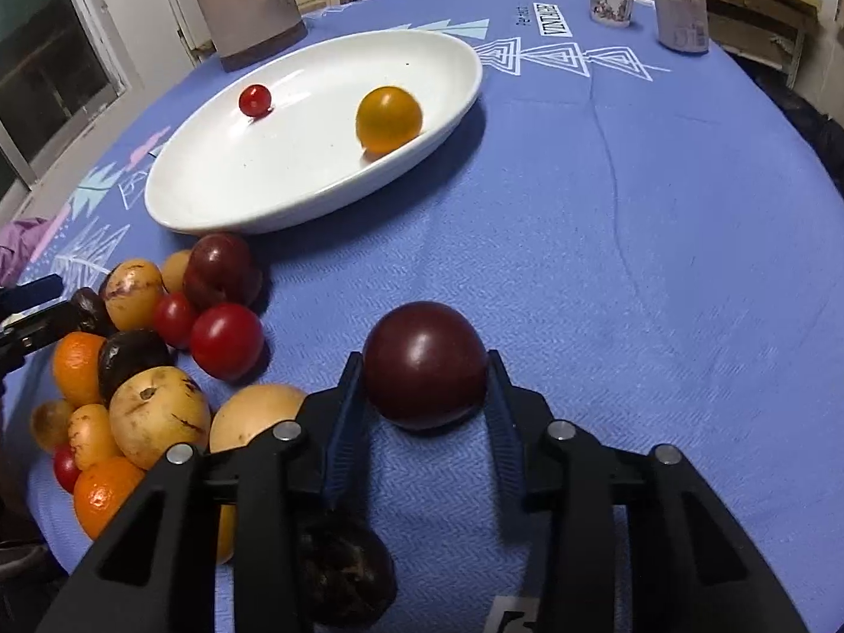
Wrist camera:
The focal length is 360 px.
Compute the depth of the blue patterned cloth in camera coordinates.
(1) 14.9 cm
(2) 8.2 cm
(1) 14.9 cm
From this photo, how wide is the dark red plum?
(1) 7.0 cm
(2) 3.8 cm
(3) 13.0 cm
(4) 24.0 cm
(2) 3.8 cm
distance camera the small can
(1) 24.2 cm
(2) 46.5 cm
(1) 24.2 cm
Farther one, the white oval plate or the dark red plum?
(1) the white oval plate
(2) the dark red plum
(1) the white oval plate
